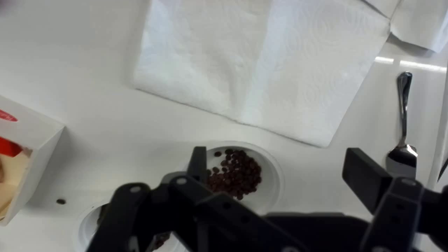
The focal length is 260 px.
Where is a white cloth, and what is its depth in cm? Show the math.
Position in the image: (263, 61)
Endpoints: (147, 15), (362, 81)
Size in the image = √((362 - 147)² + (81 - 15)²) = 225 px
Physical size ≈ 28.5 cm
Depth = focal length · physical size / size in the image = 260 · 28.5 / 225 = 32.9 cm
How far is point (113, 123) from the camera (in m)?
0.344
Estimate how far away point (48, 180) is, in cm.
37.2
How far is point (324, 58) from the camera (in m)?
0.328
